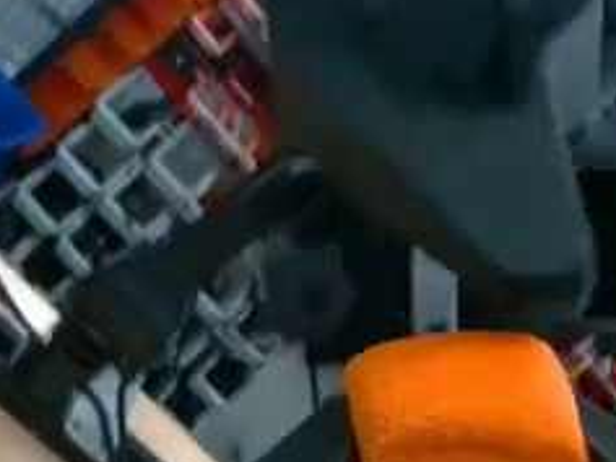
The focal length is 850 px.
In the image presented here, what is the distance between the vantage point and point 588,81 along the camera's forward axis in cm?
15.5

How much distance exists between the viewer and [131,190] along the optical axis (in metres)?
2.391

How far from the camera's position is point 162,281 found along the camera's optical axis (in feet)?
2.079

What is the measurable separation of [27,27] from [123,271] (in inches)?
97.83

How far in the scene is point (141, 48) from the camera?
2849mm

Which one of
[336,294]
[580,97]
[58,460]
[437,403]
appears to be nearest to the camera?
[437,403]

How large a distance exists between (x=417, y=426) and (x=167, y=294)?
0.560 metres

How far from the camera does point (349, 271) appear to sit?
19.2 centimetres

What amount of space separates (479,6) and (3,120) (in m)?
2.653

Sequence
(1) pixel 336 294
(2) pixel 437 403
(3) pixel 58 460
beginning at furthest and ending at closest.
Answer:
(3) pixel 58 460 → (1) pixel 336 294 → (2) pixel 437 403

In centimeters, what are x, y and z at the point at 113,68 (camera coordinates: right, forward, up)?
(-63.3, 285.4, 52.6)

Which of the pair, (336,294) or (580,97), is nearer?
(580,97)

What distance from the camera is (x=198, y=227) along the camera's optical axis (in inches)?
24.59

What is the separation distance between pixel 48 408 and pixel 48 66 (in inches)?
94.41

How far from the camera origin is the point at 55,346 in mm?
669

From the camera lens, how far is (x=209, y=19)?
7.853 feet

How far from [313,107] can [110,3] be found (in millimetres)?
2861

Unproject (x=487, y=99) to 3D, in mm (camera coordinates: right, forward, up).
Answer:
(28, 131, 20)

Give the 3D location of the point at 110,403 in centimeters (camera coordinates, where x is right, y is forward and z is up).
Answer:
(-16.9, 72.9, -15.0)

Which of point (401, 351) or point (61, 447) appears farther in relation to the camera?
point (61, 447)

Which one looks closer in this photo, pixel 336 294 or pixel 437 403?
pixel 437 403

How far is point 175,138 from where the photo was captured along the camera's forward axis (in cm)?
234.8

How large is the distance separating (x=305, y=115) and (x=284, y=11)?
0.022 m
